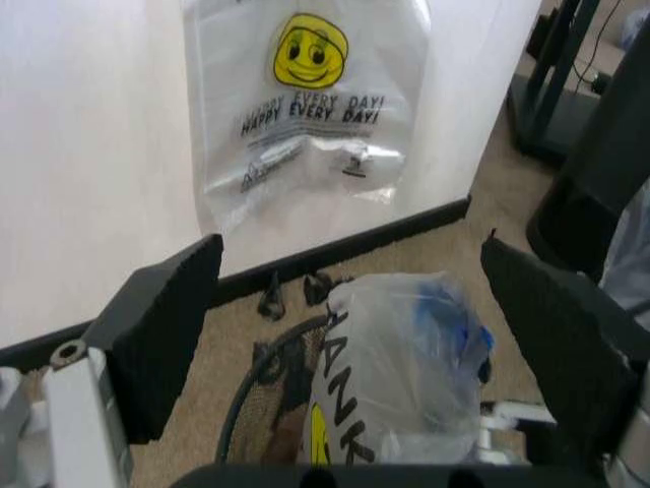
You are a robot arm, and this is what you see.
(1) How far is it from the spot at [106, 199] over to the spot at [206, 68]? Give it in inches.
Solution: ~8.7 inches
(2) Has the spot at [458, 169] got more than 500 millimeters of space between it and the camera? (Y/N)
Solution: Y
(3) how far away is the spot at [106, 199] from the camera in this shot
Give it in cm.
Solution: I'd say 44.7 centimeters.
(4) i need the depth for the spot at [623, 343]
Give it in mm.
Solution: That's 74 millimeters.
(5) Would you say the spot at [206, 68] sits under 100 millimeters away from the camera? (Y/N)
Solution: N
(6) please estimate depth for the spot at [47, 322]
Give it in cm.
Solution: Estimated at 50.3 centimeters.
